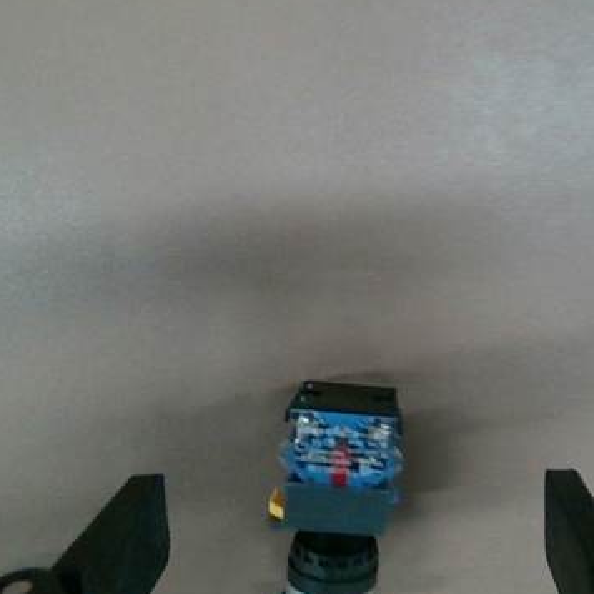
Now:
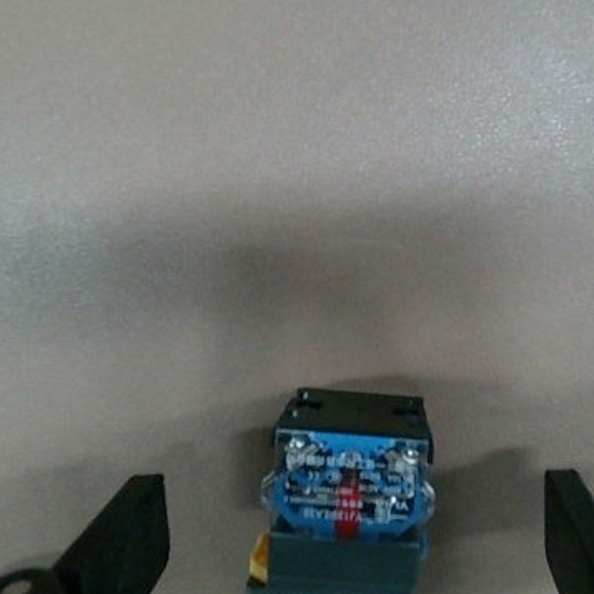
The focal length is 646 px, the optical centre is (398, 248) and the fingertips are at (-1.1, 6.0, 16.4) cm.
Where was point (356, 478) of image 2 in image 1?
[346, 444]
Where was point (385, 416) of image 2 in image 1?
[367, 401]
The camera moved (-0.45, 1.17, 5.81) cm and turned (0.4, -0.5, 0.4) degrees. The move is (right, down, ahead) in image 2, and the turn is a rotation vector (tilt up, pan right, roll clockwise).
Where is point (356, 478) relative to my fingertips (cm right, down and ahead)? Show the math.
Same point in image 1: (346, 444)
Lens distortion: small
Without the rotation = (346, 444) rotated by (-0.4, 0.5, -0.4) degrees = (353, 449)
Shift in y = 449 − 478 = -29 px
Pixels from centre = 449 − 248 = 201 px
Depth = (focal length × move down − pixels from centre × move ahead) ÷ shift = (646 × 1.17 − 201 × 5.81) ÷ (-29) = (755.82 − 1167.81) ÷ (-29) = -411.99 ÷ (-29) = 14.2 cm
Right of the camera = (x − centre x) × depth ÷ focal length = (356 − 398) × 14.2 ÷ 646 = -0.9 cm
Down from the camera = (y − centre y) × depth ÷ focal length = (478 − 248) × 14.2 ÷ 646 = 5.1 cm
Offset = (right, down, depth) − fingertips = (-0.9, 5.1, 14.2) − (-1.1, 6.0, 16.4) = (0.2, -0.9, -2.2) cm
Between the fingers? maybe
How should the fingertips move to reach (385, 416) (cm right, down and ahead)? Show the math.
Same point in image 1: (367, 401)
Lens distortion: small
Without the rotation = (367, 401) rotated by (-0.4, 0.5, -0.4) degrees = (374, 406)
Shift in x = 374 − 385 = -11 px
Pixels from centre = 374 − 398 = -24 px
Depth = (focal length × move right − pixels from centre × move ahead) ÷ shift = (646 × (-0.45) − (-24) × 5.81) ÷ (-11) = (-290.7 − (-139.44)) ÷ (-11) = -151.26 ÷ (-11) = 13.8 cm
Right of the camera = (x − centre x) × depth ÷ focal length = (385 − 398) × 13.8 ÷ 646 = -0.3 cm
Down from the camera = (y − centre y) × depth ÷ focal length = (416 − 248) × 13.8 ÷ 646 = 3.6 cm
Offset = (right, down, depth) − fingertips = (-0.3, 3.6, 13.8) − (-1.1, 6.0, 16.4) = (0.8, -2.4, -2.6) cm
Between the fingers? no
